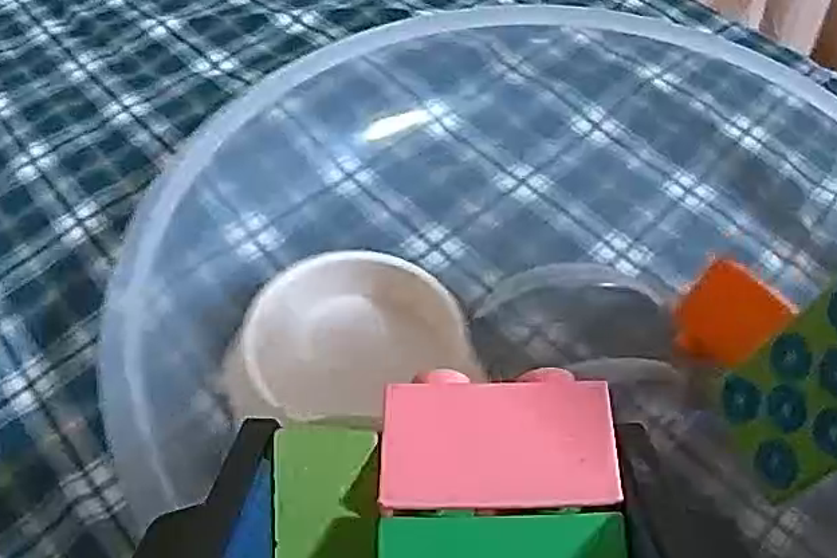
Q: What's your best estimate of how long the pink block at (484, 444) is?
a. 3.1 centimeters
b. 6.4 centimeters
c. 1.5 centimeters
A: a
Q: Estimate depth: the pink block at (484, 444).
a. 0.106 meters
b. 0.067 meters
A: a
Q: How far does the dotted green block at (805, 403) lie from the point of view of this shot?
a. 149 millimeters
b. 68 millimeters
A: a
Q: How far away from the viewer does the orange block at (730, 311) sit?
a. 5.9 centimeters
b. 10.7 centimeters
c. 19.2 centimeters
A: c
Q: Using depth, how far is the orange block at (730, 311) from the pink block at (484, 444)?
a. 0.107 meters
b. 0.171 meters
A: a
